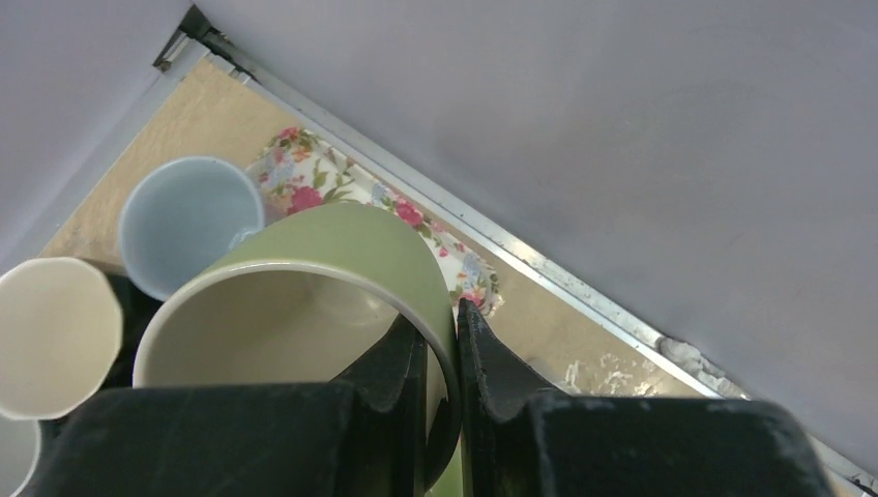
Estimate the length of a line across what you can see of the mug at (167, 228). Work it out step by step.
Physical size: about 8.3 cm
Endpoints: (123, 261), (243, 173)
Size in pixels = sqrt((243 - 123)^2 + (261 - 173)^2) = 149 px
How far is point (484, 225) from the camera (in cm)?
39.0
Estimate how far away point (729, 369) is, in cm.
34.4
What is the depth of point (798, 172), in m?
0.152
